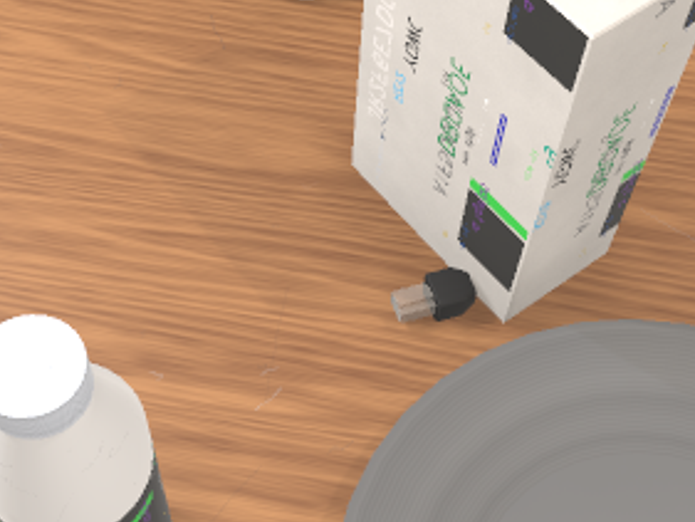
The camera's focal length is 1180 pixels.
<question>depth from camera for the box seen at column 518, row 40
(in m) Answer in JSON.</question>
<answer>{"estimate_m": 0.376}</answer>
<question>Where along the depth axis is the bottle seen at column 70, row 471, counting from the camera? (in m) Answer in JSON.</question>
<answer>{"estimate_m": 0.313}</answer>
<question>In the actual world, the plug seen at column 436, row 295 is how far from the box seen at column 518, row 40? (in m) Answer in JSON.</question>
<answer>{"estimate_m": 0.127}</answer>
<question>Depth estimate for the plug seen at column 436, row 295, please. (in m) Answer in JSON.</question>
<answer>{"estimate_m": 0.472}</answer>
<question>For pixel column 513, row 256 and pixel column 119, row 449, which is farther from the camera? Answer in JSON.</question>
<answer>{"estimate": "pixel column 513, row 256"}</answer>
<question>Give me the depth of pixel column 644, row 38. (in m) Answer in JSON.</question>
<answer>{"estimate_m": 0.370}</answer>
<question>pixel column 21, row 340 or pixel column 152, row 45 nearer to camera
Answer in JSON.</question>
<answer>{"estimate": "pixel column 21, row 340"}</answer>
